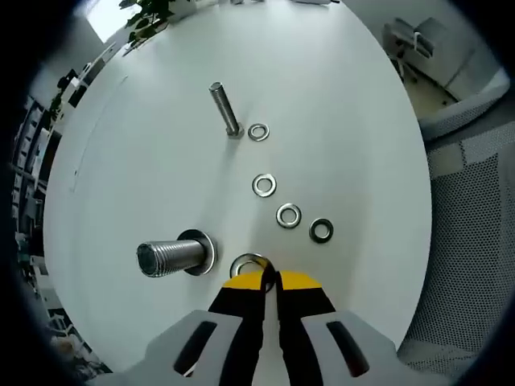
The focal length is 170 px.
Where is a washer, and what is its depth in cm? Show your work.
Pixel: (288, 207)
Edge pixels: (276, 215), (301, 215)
Size in pixels = 301 - 276 = 25 px
Physical size ≈ 1.9 cm
Distance = focal length · physical size / size in pixels = 170 · 1.9 / 25 = 12.9 cm
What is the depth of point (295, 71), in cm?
16.6
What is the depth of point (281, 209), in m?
0.132
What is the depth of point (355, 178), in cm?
13.4
